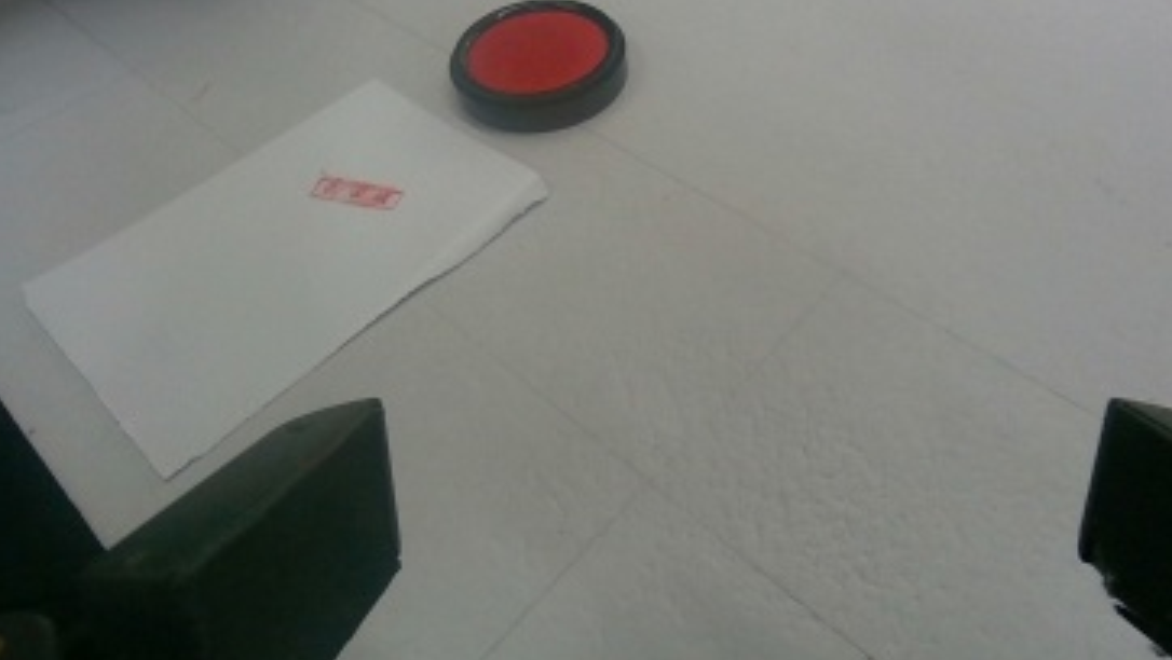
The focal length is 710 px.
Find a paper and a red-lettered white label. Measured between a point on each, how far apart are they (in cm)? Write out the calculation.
Paper: at (221, 296), depth: about 23.2 cm
Red-lettered white label: at (348, 192), depth: about 25.5 cm
Gap in the image plane: about 5.1 cm
Depth gap = 25.5 - 23.2 = 2.3 cm
Total distance = sqrt(gap in the image plane^2 + depth gap^2) = sqrt(5.1^2 + 2.3^2) = 5.6 cm
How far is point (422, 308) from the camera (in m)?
0.225
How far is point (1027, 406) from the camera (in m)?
0.194
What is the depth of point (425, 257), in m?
0.236
